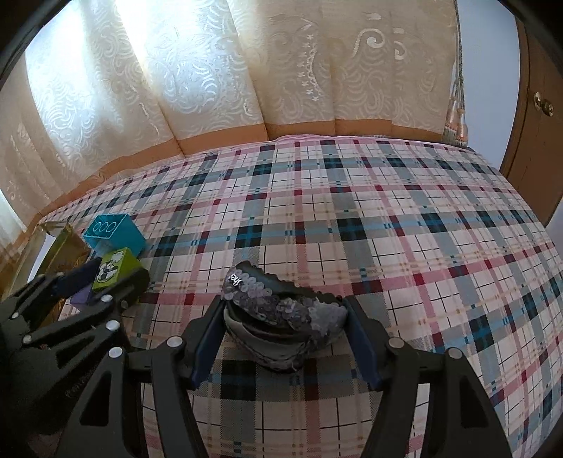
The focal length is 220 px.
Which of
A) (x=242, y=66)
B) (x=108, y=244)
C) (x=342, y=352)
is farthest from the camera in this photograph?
(x=242, y=66)

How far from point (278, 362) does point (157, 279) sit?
0.415 ft

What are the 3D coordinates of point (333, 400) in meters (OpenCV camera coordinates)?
(0.027, 0.085, 0.092)

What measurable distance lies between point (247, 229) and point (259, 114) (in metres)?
0.191

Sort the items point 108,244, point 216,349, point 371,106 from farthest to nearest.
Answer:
point 371,106 > point 108,244 > point 216,349

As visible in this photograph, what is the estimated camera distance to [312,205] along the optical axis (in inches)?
7.64

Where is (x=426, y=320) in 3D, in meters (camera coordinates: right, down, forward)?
(0.092, 0.050, 0.112)

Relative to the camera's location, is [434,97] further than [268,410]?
Yes

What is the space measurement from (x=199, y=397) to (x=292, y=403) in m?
0.055

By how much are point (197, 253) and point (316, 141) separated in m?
0.217

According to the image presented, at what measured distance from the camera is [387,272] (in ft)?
0.459

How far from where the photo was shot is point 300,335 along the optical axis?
0.092m

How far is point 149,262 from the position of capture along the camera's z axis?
0.171 m

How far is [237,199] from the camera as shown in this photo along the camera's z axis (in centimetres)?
21.3

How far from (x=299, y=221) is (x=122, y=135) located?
1.134 ft

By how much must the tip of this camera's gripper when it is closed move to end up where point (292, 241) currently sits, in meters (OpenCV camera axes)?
(0.006, -0.038, 0.039)

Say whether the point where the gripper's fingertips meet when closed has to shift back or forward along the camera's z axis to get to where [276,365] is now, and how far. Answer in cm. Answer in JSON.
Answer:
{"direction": "back", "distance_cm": 3.8}

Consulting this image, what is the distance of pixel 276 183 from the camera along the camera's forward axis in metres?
0.222

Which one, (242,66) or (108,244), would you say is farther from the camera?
(242,66)

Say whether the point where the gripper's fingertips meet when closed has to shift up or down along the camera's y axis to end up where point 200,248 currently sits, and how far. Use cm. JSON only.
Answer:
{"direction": "up", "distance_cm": 3.2}

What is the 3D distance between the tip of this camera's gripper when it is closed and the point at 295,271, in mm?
27

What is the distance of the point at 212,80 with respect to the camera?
215mm

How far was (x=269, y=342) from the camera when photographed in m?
0.093

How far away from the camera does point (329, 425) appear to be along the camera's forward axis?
0.270 feet

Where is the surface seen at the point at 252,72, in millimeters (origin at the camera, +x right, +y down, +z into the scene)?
(-42, -226, 220)

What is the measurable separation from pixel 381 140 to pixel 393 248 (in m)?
0.203

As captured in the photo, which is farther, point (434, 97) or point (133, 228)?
point (434, 97)
